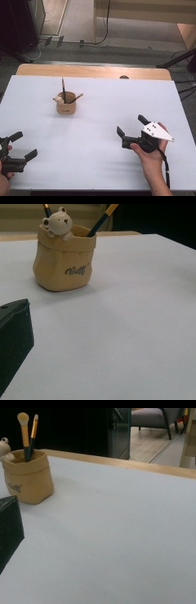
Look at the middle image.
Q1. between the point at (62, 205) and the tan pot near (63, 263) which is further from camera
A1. the point at (62, 205)

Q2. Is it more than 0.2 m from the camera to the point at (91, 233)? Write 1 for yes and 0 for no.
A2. 1

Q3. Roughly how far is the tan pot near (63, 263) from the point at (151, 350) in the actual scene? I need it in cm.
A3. 15.2 cm

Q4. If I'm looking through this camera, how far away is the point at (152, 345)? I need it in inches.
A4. 8.7 in

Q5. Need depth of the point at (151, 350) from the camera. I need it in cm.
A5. 21.4 cm

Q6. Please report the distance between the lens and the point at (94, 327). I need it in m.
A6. 0.231 m

